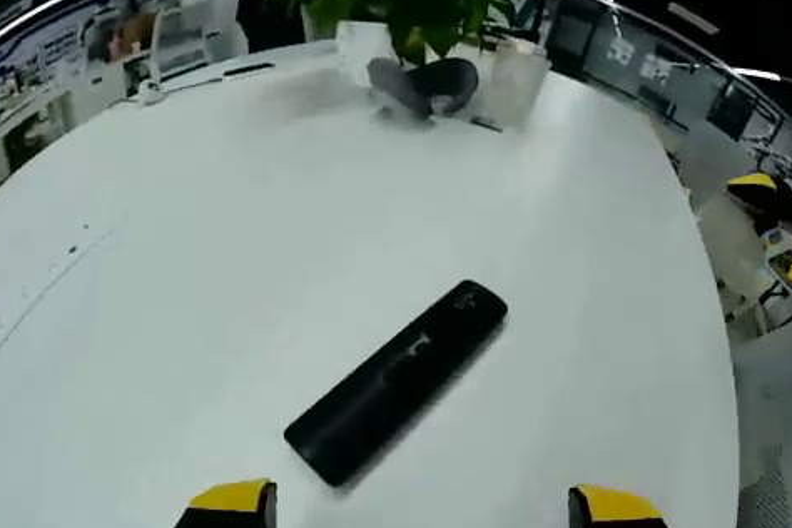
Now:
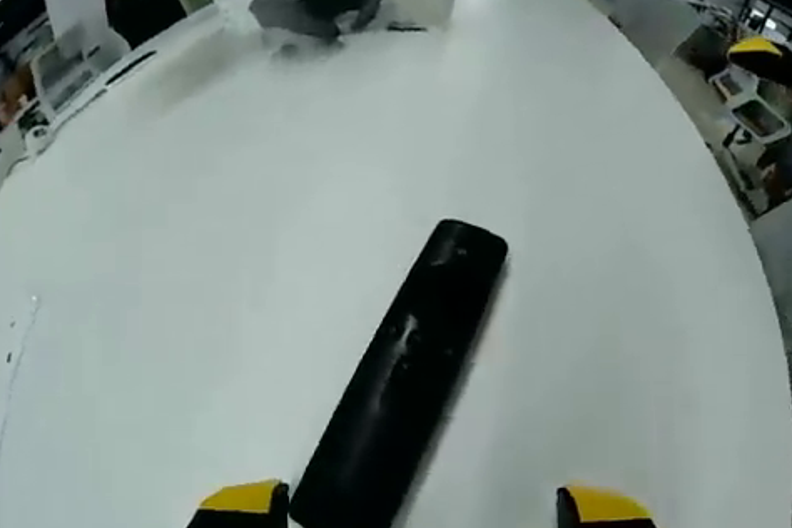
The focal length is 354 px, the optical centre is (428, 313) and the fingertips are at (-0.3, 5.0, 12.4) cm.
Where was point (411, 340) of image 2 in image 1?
[419, 348]
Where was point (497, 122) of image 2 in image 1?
[534, 220]
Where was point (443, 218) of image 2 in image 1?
[466, 278]
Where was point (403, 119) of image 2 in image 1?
[461, 198]
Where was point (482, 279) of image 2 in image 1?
[480, 324]
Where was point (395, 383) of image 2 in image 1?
[399, 369]
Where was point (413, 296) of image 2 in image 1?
[429, 321]
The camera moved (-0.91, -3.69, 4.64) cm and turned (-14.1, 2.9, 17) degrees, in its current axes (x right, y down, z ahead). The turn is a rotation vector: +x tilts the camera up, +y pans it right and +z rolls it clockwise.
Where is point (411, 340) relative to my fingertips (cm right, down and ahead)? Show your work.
Match in image 1: (419, 348)
Lens distortion: small
Without the rotation = (419, 348) rotated by (14.1, -2.9, -17) degrees = (399, 265)
Disparity in y = 265 − 340 = -75 px
Pixels from centre = 265 − 313 = -48 px
Depth = (focal length × move down − pixels from centre × move ahead) ÷ disparity = (354 × (-3.69) − (-48) × 4.64) ÷ (-75) = (-1306.26 − (-222.72)) ÷ (-75) = -1083.54 ÷ (-75) = 14.4 cm
Right of the camera = (x − centre x) × depth ÷ focal length = (411 − 428) × 14.4 ÷ 354 = -0.7 cm
Down from the camera = (y − centre y) × depth ÷ focal length = (340 − 313) × 14.4 ÷ 354 = 1.1 cm
From the fingertips = (right, down, depth) − fingertips = (-0.7, 1.1, 14.4) − (-0.3, 5.0, 12.4) = (-0.4, -3.9, 2.0) cm
Between the fingers? no
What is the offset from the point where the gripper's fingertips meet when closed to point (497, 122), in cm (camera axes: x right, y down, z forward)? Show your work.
Match in image 1: (534, 220)
Lens distortion: too large to triangulate
Estimated depth ≈ 23.9 cm
Right of the camera ≈ 5.3 cm
Down from the camera ≈ -14.6 cm
From the fingertips = (right, down, depth) − fingertips = (5.3, -14.6, 23.9) − (-0.3, 5.0, 12.4) = (5.6, -19.6, 11.5) cm
Between the fingers? no
